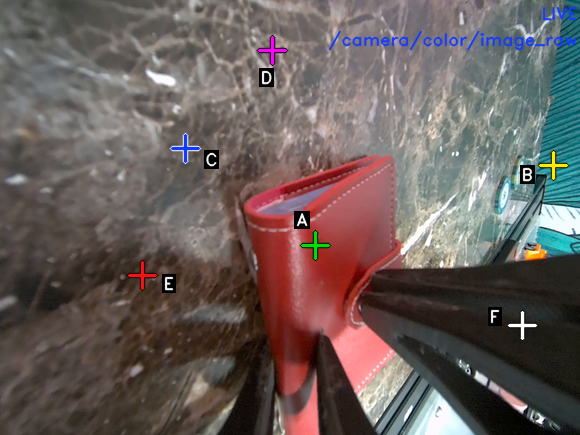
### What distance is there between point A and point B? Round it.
58 cm

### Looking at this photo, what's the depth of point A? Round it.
7 cm

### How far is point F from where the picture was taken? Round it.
6 cm

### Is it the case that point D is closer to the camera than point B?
yes

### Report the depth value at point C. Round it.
7 cm

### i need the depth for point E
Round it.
7 cm

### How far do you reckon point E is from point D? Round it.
7 cm

